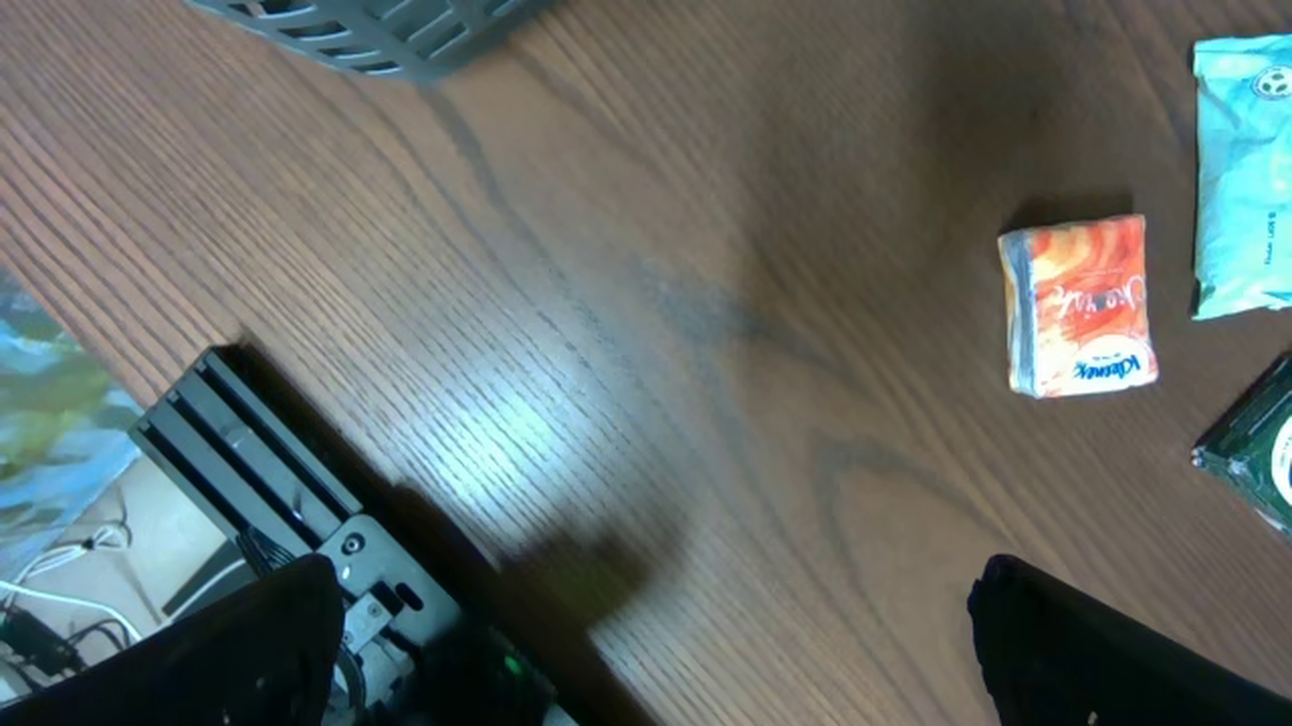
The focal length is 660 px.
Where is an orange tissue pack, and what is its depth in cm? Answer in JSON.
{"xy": [1074, 263], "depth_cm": 26.9}
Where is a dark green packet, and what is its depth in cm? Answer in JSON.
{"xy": [1244, 444], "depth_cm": 28.7}
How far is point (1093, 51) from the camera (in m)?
0.29
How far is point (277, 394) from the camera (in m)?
0.32
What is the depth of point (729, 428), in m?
0.31
